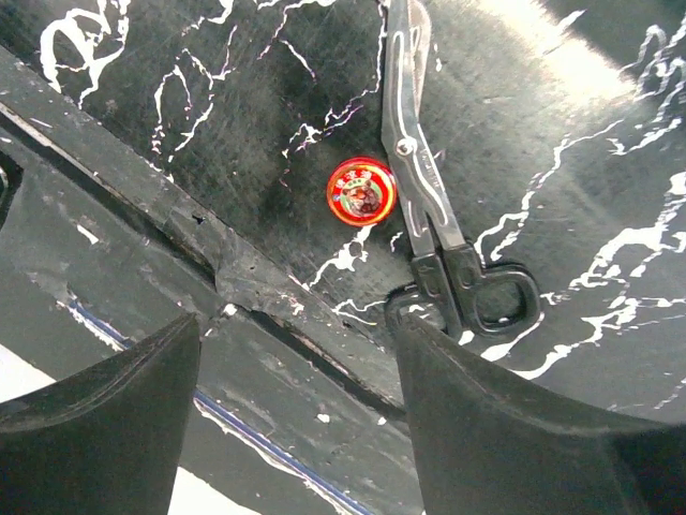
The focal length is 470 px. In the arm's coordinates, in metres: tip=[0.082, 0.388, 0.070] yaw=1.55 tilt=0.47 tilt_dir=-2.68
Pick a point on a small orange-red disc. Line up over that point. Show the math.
Small orange-red disc: at (360, 185)
Going straight down, the gripper lands at: (326, 251)
Error right in the picture ~ 0.013 m
Error up in the picture ~ 0.033 m
Picture right, in the arm's axes = (cos(yaw), sin(yaw)) = (cos(1.55), sin(1.55)) = (0.021, 1.000)
Picture up, in the arm's axes = (-sin(yaw), cos(yaw)) = (-1.000, 0.021)
Move = error right * picture right + error up * picture up = 0.013 * (0.021, 1.000) + 0.033 * (-1.000, 0.021) = (-0.033, 0.014) m
New position = tip + move = (0.082, 0.388) + (-0.033, 0.014) = (0.049, 0.402) m
Length of the move = sqrt((-0.033)**2 + 0.014**2) = 0.036 m
Already lined up (within 0.02 m)? 0.036 >= 0.02, so no
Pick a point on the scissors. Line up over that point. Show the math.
Scissors: at (451, 276)
Going straight down, the gripper lands at: (326, 251)
Error right in the picture ~ 0.051 m
Error up in the picture ~ -0.004 m
Picture right, in the arm's axes = (cos(yaw), sin(yaw)) = (cos(1.55), sin(1.55)) = (0.021, 1.000)
Picture up, in the arm's axes = (-sin(yaw), cos(yaw)) = (-1.000, 0.021)
Move = error right * picture right + error up * picture up = 0.051 * (0.021, 1.000) + (-0.004) * (-1.000, 0.021) = (0.005, 0.051) m
New position = tip + move = (0.082, 0.388) + (0.005, 0.051) = (0.087, 0.439) m
Length of the move = sqrt(0.005**2 + 0.051**2) = 0.051 m
Already lined up (within 0.02 m)? 0.051 >= 0.02, so no
